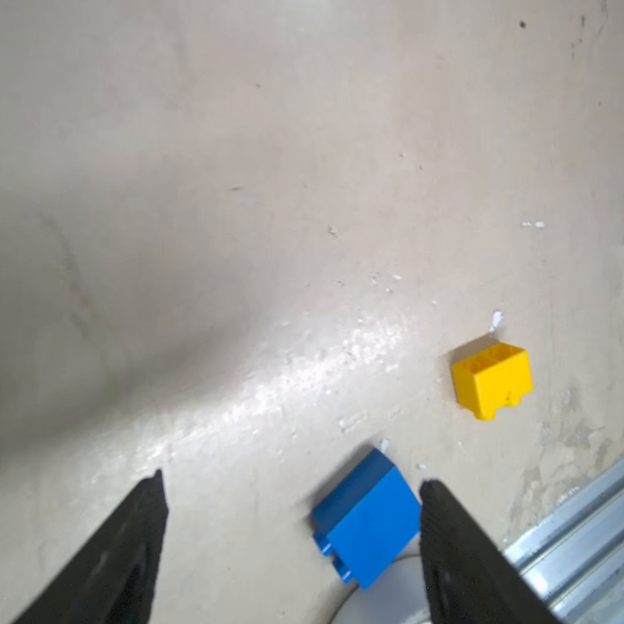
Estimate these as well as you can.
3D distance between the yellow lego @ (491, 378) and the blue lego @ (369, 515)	7.5cm
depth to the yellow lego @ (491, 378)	17.9cm
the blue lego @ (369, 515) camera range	16.3cm
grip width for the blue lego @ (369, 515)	3.9cm
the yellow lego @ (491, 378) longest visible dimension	3.5cm
